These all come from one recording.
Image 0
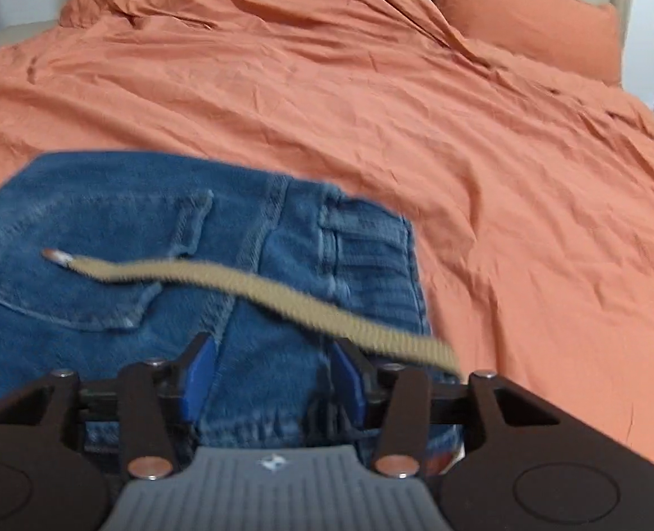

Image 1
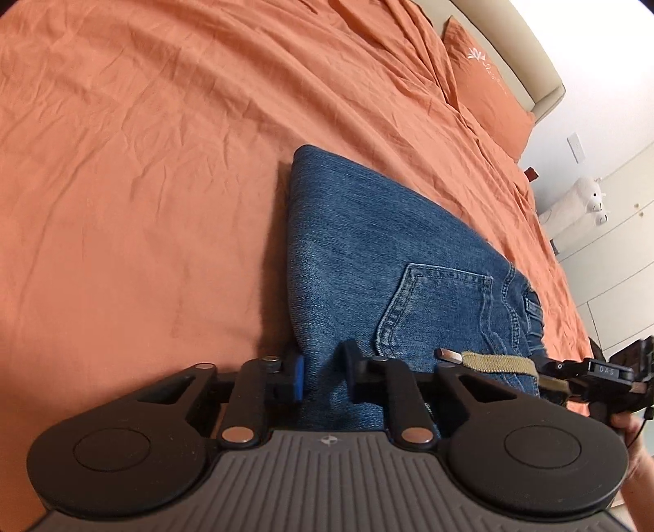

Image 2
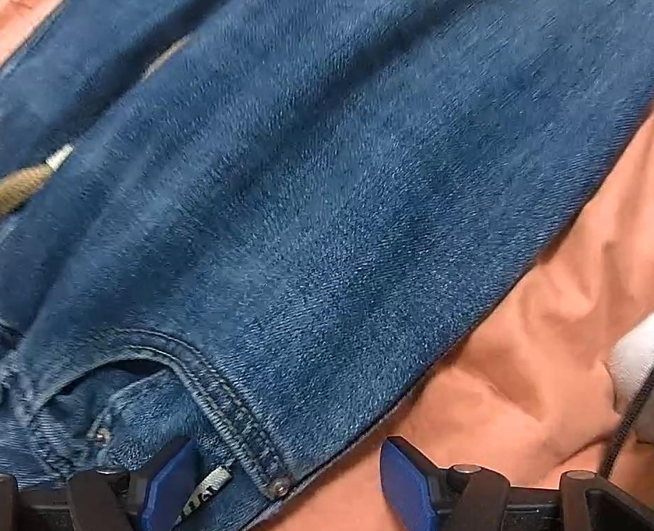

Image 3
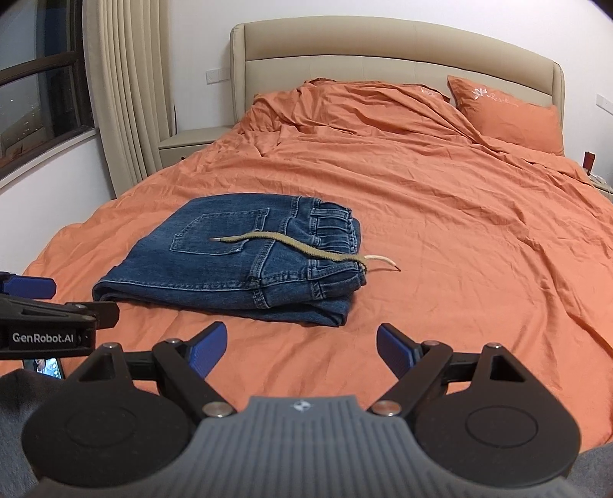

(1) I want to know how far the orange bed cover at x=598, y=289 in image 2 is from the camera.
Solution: ~5.7 inches
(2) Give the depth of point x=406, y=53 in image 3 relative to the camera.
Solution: ~43.8 inches
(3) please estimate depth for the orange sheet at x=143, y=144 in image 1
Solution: ~5.6 inches
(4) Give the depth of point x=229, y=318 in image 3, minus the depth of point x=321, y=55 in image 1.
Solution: -3.3 inches
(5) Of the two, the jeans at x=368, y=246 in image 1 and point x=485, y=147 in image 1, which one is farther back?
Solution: point x=485, y=147 in image 1
